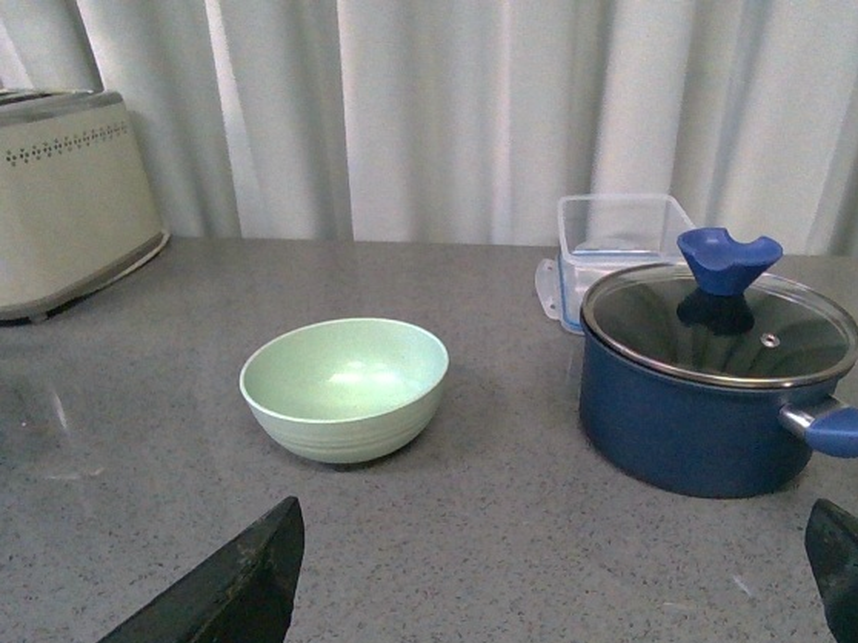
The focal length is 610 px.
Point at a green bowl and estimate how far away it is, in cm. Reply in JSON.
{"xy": [340, 391], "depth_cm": 45.8}
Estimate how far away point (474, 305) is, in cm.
61.9
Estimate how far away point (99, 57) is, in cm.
68.7
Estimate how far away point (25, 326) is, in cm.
57.9
